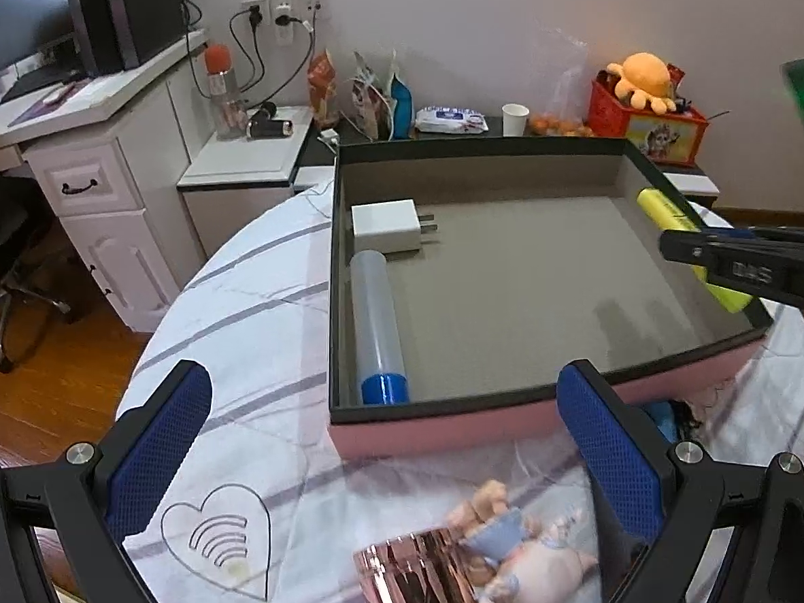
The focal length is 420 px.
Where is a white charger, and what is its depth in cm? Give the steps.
Pixel: (386, 226)
Edges: (391, 200), (396, 252)
Apparent size = √((396 − 391)² + (252 − 200)²) = 52 px
Actual size ≈ 4.2 cm
Depth = focal length × actual size / apparent size = 420 × 4.2 / 52 = 33.9 cm
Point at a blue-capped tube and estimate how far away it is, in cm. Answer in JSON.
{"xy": [379, 319], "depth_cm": 24.8}
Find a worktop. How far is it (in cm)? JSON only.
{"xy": [255, 285], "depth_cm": 30.4}
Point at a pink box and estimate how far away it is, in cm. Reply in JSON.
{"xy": [527, 418], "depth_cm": 18.9}
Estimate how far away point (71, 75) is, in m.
0.82
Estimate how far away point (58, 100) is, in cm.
71.6
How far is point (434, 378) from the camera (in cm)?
23.9
